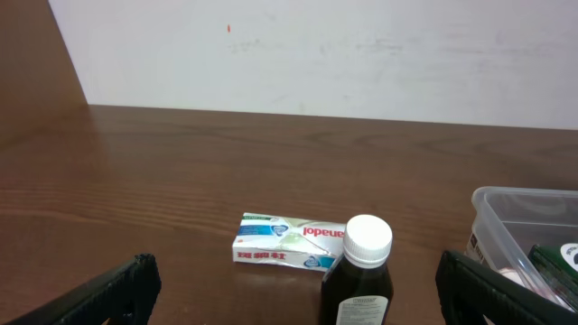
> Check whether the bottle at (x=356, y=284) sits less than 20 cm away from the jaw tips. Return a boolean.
true
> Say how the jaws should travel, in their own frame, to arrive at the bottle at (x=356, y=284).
right: 4.3 cm / down: 8.4 cm / forward: 6.7 cm
